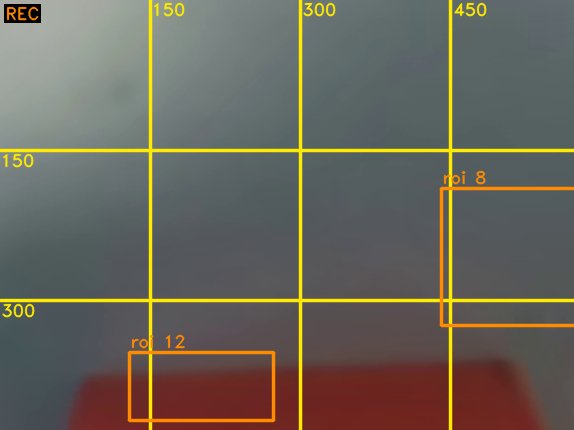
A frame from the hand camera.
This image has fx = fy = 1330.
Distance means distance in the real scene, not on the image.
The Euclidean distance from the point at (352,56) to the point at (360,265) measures 0.020 m.
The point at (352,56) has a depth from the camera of 0.122 m.
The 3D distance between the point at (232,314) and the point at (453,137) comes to 0.027 m.
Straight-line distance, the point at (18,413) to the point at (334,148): 0.042 m.
